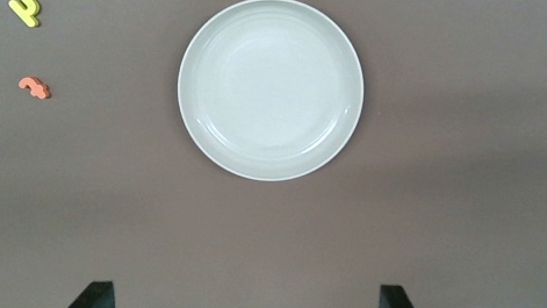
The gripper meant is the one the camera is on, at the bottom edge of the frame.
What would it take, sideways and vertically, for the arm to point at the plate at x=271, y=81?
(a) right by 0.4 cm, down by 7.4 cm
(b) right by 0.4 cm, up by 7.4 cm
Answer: (b) right by 0.4 cm, up by 7.4 cm
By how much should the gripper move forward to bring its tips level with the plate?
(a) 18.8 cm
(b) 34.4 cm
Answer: (b) 34.4 cm
